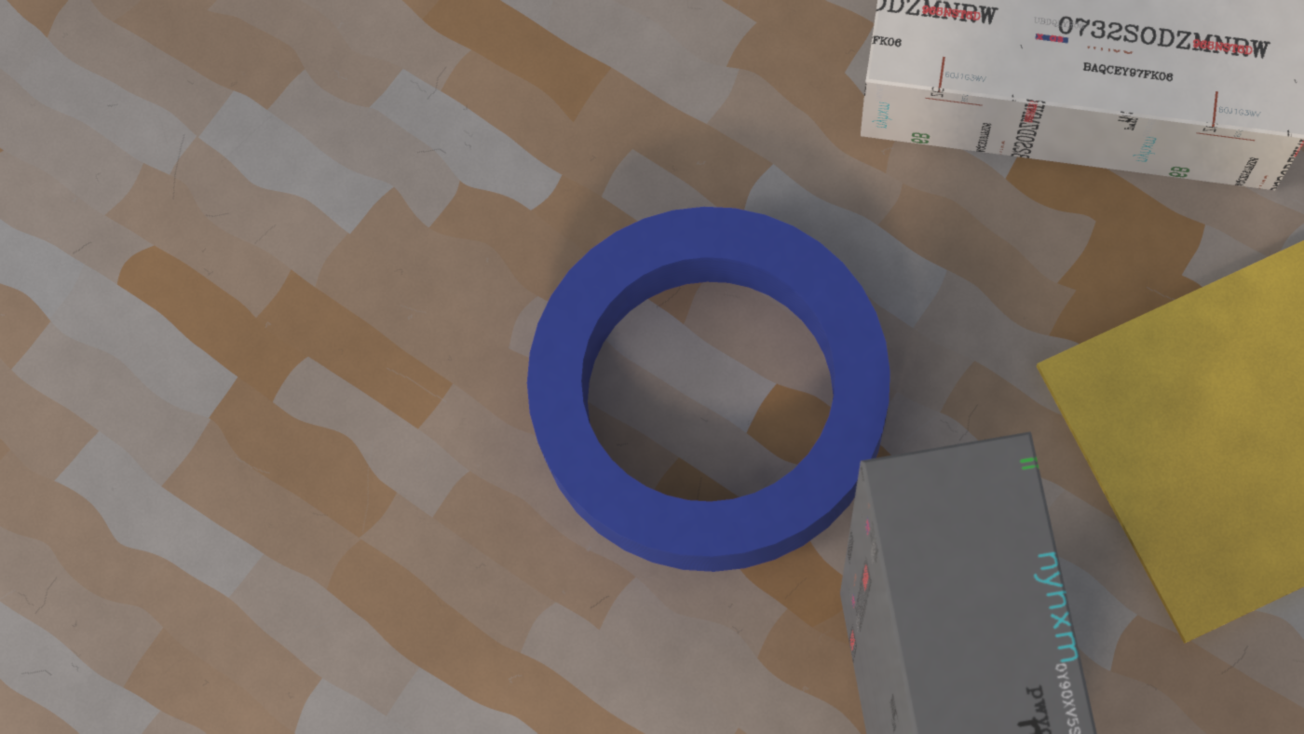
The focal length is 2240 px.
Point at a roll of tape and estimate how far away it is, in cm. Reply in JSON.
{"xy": [659, 268], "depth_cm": 68.3}
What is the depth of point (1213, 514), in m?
0.67
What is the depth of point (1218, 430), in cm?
68.0
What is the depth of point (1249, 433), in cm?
67.9
